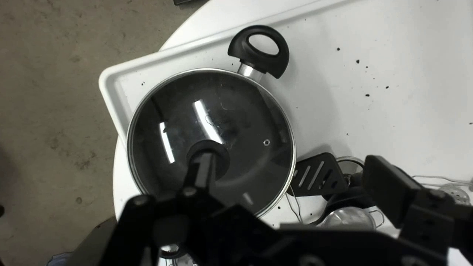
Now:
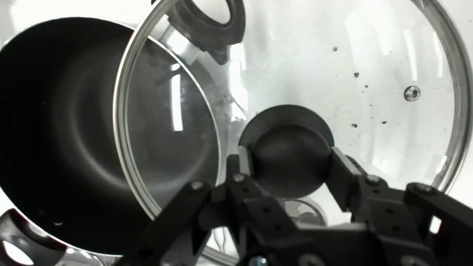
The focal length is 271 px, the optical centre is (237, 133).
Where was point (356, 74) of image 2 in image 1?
[357, 61]
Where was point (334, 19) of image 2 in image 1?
[332, 30]
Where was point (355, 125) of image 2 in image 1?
[368, 95]
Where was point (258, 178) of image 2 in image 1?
moved
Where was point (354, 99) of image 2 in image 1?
[361, 78]
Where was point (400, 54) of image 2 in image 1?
[383, 40]
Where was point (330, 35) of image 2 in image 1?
[332, 41]
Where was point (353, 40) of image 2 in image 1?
[349, 40]
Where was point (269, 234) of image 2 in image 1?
on the gripper
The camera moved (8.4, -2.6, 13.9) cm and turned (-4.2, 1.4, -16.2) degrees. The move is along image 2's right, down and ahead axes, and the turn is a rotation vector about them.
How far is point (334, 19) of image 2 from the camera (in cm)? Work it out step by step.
Same point in image 1: (332, 30)
Lens distortion: small
Corrected for the turn = (332, 30) rotated by (4.2, -1.4, 16.2) degrees = (355, 39)
Disparity in x = 355 - 334 = 21 px
Pixels from centre = 355 - 237 = 118 px
Depth = (focal length · move right - pixels from centre · move ahead) / disparity = (271 · 8.4 - 118 · 13.9) / 21 = (2276.4 - 1640.2) / 21 = 636.2 / 21 = 30.3 cm
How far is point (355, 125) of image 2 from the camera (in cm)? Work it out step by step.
Same point in image 1: (368, 95)
Lens distortion: small
Corrected for the turn = (368, 95) rotated by (4.2, -1.4, 16.2) degrees = (369, 113)
Disparity in x = 369 - 355 = 14 px
Pixels from centre = 369 - 237 = 132 px
Depth = (focal length · move right - pixels from centre · move ahead) / disparity = (271 · 8.4 - 132 · 13.9) / 14 = (2276.4 - 1834.8) / 14 = 441.6 / 14 = 31.5 cm
